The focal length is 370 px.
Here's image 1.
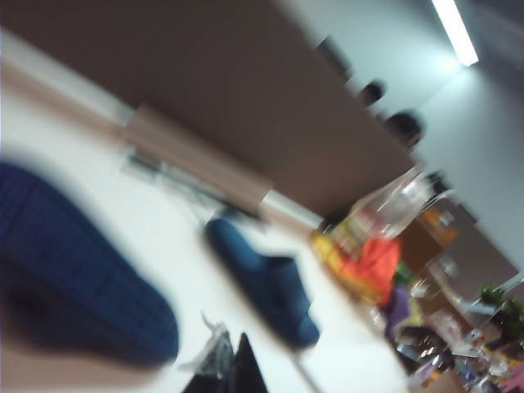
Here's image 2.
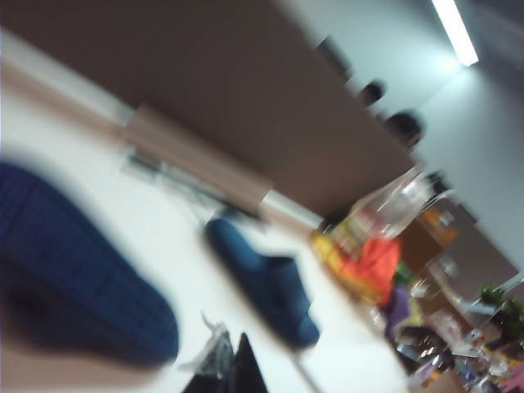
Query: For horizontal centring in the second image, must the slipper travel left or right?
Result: right
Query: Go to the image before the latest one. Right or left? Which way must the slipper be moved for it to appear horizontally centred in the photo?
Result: right
